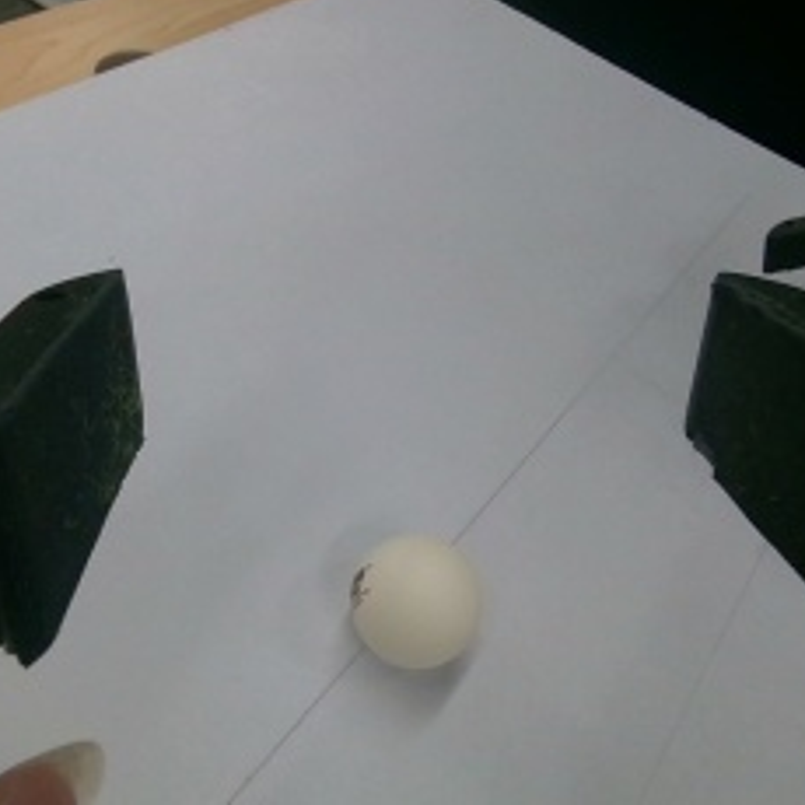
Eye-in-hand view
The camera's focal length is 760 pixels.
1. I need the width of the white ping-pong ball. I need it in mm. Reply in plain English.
Width-wise, the white ping-pong ball comes in at 36mm.
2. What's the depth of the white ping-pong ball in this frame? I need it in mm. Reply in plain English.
Along the camera's viewing axis, the white ping-pong ball is 218mm out.
